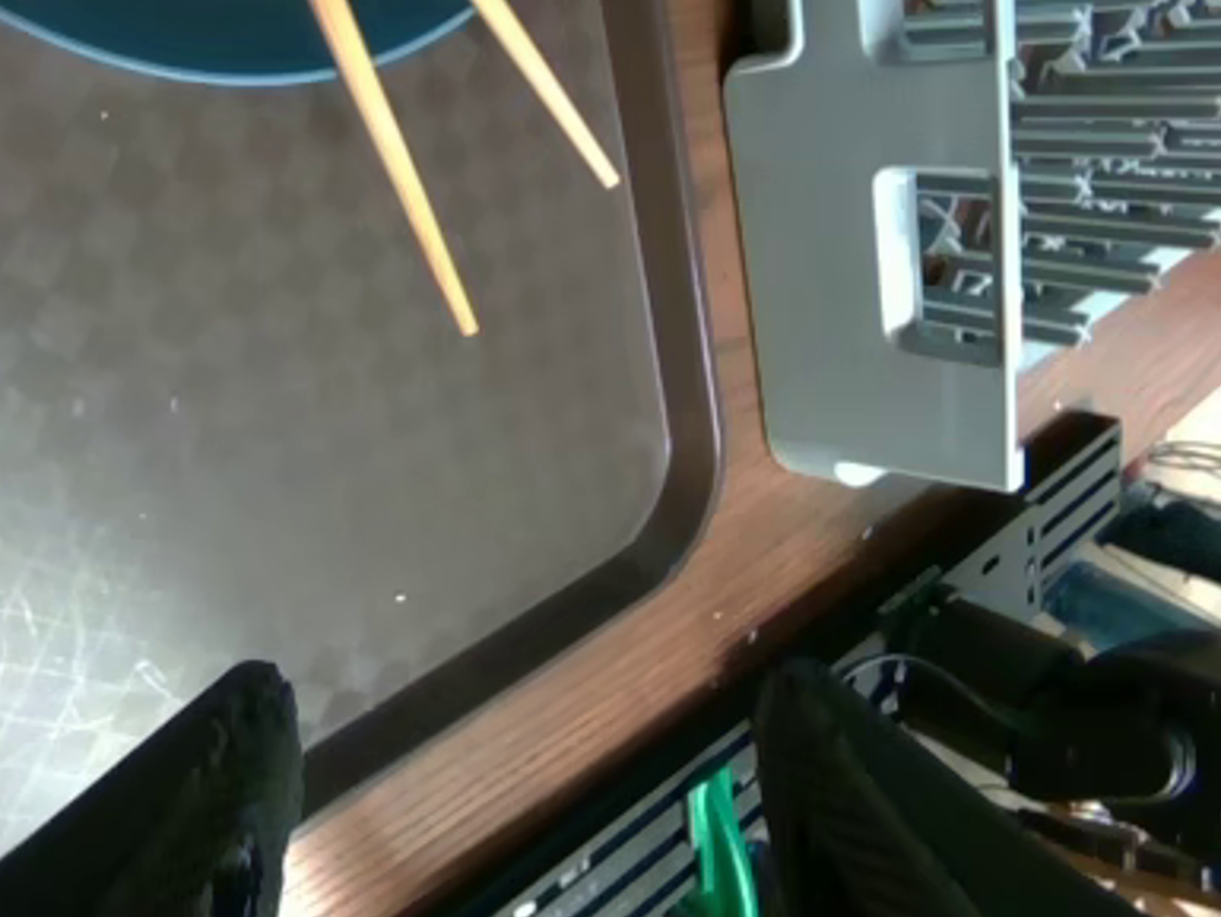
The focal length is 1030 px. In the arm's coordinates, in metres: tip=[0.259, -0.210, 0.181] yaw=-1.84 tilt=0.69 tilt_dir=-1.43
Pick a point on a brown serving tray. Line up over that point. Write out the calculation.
Brown serving tray: pixel (7, 417)
Going straight down, the gripper lands at: (34, 360)
Error right in the image ≈ -0.007 m
Error up in the image ≈ -0.012 m
Image right, in the arm's axes = (cos(yaw), sin(yaw)) = (cos(-1.84), sin(-1.84)) = (-0.266, -0.964)
Image up, in the arm's axes = (-sin(yaw), cos(yaw)) = (0.964, -0.266)
Move = error right · image right + error up · image up = -0.007 · (-0.266, -0.964) + (-0.012) · (0.964, -0.266) = (-0.010, 0.010) m
Target = tip + move = (0.259, -0.210) + (-0.010, 0.010) = (0.249, -0.200) m
Length of the move = √((-0.010)² + 0.010²) = 0.014 m
Lined up to begin with (within 0.02 m)? 0.014 < 0.02, so yes
